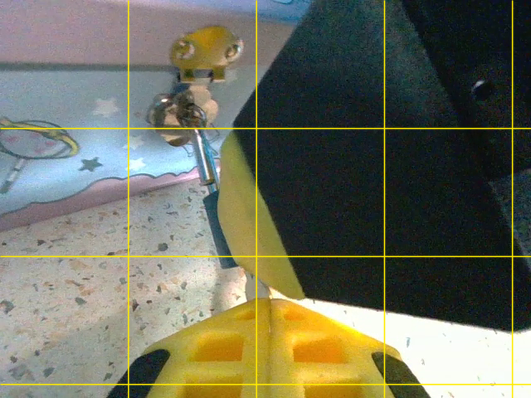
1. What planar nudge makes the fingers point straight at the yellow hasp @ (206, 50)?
1.7cm to the left and 6.9cm up.
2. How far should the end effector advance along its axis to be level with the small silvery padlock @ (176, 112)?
2.9cm more.
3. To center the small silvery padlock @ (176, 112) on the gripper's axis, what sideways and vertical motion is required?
2.8cm to the left and 5.2cm up to line up with the small silvery padlock @ (176, 112).
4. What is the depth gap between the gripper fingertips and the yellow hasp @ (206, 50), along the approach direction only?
Approx. 2.5cm.
